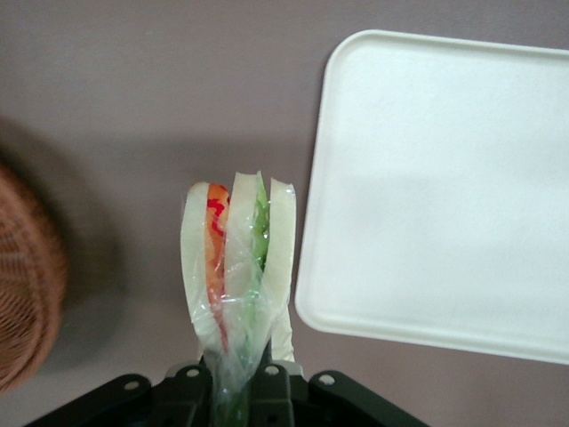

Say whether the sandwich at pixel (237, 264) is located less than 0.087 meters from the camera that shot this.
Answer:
no
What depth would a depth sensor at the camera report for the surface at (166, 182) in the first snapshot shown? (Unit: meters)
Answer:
0.316
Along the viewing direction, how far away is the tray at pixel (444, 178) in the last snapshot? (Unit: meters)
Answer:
0.295
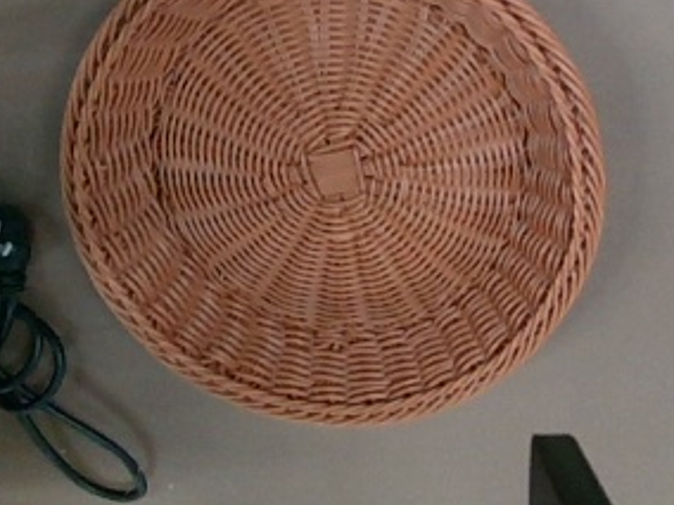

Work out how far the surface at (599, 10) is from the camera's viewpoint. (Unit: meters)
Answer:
0.486
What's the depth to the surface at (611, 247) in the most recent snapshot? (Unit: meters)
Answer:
0.546
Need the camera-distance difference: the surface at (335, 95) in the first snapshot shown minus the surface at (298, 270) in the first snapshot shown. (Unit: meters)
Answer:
-0.050
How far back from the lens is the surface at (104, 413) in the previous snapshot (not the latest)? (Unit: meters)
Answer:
0.093
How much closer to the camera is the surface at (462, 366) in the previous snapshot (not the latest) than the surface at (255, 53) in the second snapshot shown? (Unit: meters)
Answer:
0.157
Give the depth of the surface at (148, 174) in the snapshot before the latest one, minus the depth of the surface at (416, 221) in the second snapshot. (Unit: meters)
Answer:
-0.222
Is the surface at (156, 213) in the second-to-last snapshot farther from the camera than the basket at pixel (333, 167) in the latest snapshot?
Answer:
no
